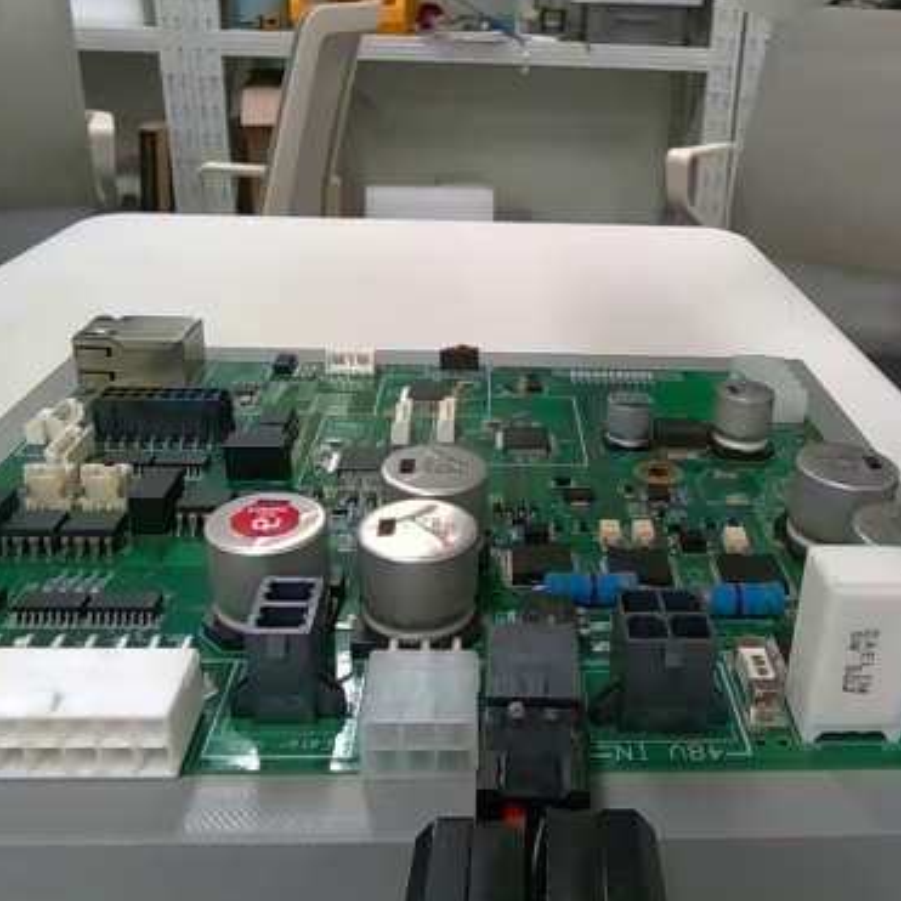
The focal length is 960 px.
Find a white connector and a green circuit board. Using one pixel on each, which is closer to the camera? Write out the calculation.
White connector: at (35, 707), depth ≈ 11.2 cm
Green circuit board: at (569, 411), depth ≈ 22.2 cm
Depths: 11.2 < 22.2
Closer: white connector
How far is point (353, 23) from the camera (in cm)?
124.5
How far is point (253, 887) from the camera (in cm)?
11.1
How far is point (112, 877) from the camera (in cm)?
10.9
